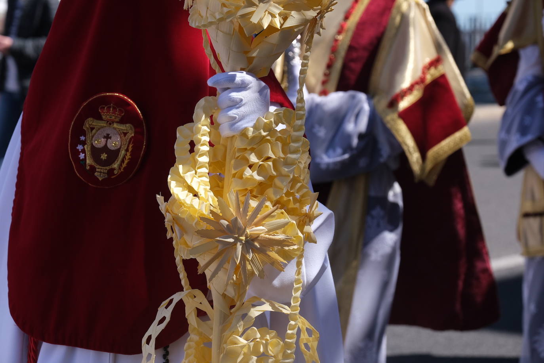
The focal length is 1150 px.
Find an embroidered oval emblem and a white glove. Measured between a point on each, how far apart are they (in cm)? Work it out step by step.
Embroidered oval emblem: pixel (107, 140), depth ≈ 170.8 cm
White glove: pixel (239, 100), depth ≈ 153.8 cm
Gap across the image ≈ 20.6 cm
Depth gap = 170.8 − 153.8 = 17.0 cm
Distance = √(gap across the image² + depth gap²) = √(20.6² + 17.0²) = 26.7 cm
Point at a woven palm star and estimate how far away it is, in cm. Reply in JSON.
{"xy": [242, 239], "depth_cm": 149.6}
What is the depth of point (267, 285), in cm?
160.4
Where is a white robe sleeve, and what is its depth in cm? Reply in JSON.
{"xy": [347, 136], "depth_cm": 246.3}
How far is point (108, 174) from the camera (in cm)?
169.6
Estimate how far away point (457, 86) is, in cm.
259.1
